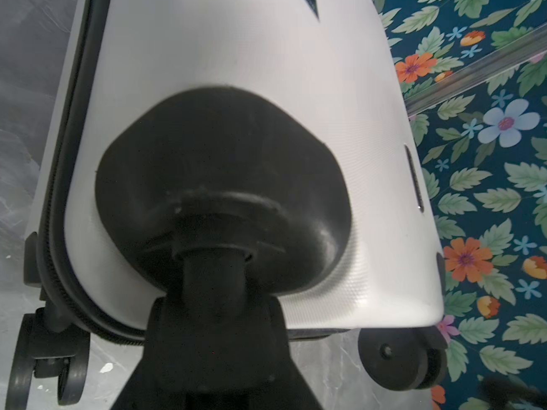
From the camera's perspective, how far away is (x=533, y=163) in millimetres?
621

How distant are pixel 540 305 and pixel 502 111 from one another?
35.1cm

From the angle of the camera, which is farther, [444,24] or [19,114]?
[444,24]

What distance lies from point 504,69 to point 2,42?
2.836ft

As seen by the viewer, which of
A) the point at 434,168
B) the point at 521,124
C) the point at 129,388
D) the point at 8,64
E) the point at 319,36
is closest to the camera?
the point at 129,388

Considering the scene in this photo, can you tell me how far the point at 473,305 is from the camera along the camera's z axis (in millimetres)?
649

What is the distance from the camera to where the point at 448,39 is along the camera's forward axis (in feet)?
2.077

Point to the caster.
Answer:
(74,371)

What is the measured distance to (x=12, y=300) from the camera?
235mm

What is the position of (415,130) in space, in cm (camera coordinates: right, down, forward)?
(34.4, -17.2, 78.7)

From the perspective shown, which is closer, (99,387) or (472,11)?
(99,387)

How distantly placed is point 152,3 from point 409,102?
793 mm

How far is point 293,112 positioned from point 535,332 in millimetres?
696

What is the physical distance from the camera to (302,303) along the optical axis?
107mm

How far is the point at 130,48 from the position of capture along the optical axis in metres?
0.090

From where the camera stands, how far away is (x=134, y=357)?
29.5 centimetres

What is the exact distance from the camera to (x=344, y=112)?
141 mm

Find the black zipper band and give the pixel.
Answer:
(66, 164)

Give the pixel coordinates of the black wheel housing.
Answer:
[59, 343]

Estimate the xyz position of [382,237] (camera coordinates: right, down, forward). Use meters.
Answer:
(0.048, 0.015, 0.140)
